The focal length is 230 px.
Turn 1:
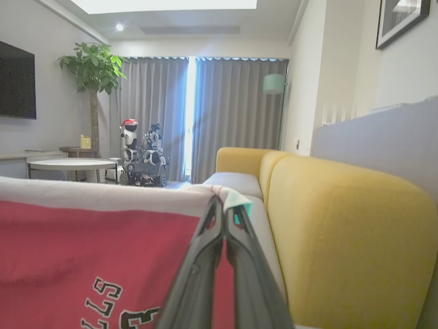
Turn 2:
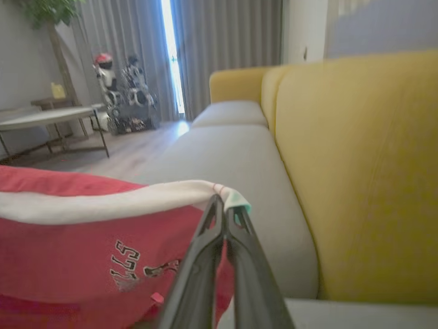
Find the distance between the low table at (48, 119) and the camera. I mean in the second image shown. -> 1.81 m
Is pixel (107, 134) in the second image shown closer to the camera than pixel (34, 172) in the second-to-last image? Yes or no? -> no
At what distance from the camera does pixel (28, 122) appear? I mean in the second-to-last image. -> 2.62 m
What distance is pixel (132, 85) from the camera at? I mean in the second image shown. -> 3.25 m
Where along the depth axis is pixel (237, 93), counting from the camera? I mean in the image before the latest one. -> 3.87 m
